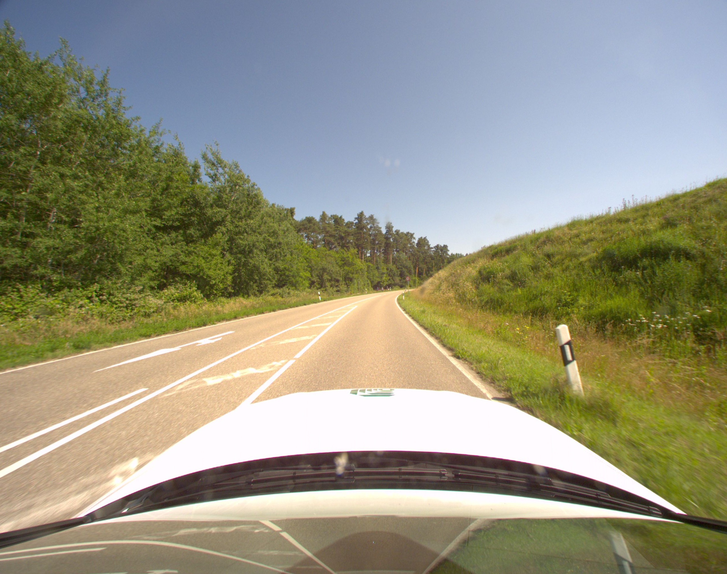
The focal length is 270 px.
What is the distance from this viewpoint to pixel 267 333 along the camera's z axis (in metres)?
9.16

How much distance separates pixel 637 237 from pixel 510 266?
297 inches

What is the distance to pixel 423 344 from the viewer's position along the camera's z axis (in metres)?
7.13

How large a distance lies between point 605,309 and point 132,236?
2049 centimetres

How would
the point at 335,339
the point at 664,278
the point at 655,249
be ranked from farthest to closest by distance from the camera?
the point at 655,249
the point at 664,278
the point at 335,339

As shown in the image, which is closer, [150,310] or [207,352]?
[207,352]

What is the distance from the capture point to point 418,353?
6132mm

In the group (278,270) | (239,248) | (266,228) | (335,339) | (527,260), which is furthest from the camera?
(278,270)

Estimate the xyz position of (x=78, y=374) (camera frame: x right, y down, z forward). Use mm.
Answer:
(-5285, 1591, 4950)

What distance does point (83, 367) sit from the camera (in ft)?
17.7

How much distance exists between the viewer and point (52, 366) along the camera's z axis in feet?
18.2

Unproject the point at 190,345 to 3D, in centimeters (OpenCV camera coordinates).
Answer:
(-481, 159, 734)

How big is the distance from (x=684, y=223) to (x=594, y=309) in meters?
6.24

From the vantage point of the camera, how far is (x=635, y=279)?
10.8m

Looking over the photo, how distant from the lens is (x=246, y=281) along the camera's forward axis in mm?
27339

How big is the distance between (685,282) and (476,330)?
7.14 metres

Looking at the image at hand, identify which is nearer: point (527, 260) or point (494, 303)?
point (494, 303)

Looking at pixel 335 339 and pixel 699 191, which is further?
pixel 699 191

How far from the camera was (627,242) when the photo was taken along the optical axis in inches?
508

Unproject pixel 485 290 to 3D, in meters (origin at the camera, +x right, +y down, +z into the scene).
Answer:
(8.41, 0.38, 19.53)

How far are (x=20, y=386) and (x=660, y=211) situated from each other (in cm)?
2305

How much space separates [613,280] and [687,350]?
5.27m

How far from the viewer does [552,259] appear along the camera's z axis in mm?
17339
